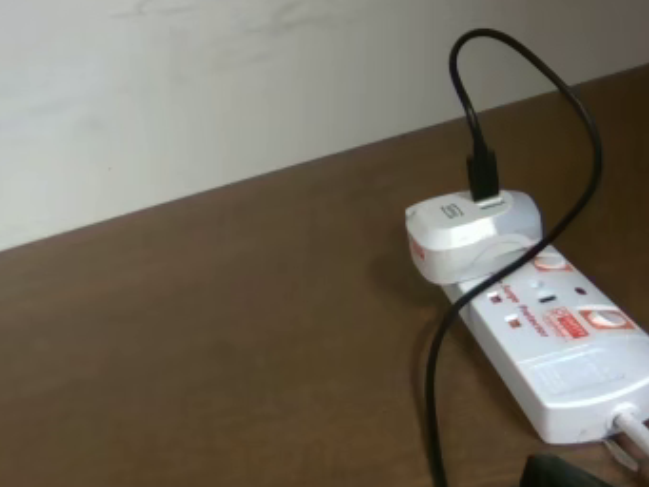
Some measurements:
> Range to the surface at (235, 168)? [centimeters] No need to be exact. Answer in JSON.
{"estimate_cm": 62}
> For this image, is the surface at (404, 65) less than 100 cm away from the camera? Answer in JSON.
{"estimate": true}
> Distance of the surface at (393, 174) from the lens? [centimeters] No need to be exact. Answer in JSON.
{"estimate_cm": 57}
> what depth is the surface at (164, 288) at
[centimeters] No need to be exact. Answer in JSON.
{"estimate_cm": 48}
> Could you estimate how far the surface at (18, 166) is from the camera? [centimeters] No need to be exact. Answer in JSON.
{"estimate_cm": 57}
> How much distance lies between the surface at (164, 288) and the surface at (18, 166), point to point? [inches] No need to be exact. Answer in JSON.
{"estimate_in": 9}
